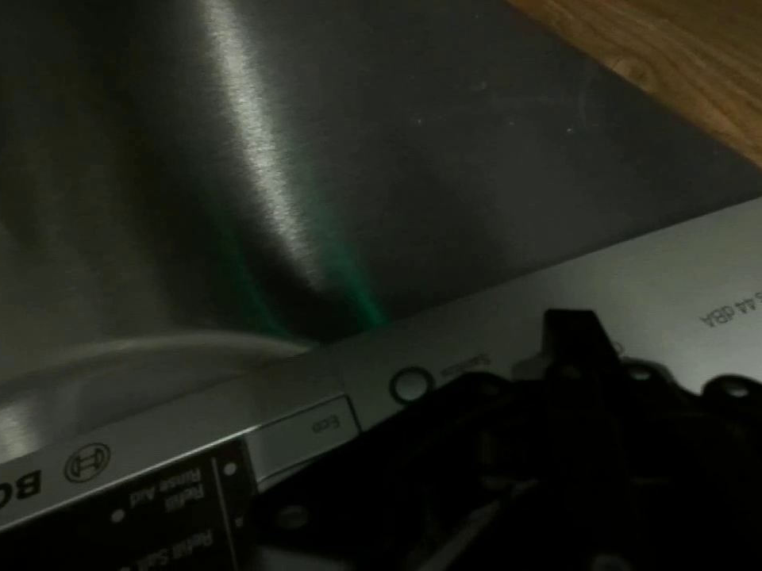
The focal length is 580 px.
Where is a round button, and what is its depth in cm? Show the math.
Position in the image: (404, 387)
Edges: (391, 394), (430, 374)
Apparent span = √((430 − 391)² + (394 − 374)²) = 44 px
True span ≈ 1.3 cm
Depth = focal length × true span ÷ apparent span = 580 × 1.3 ÷ 44 = 17.1 cm
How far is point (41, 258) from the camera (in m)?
0.242
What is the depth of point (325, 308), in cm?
21.7
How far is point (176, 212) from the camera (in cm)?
26.0
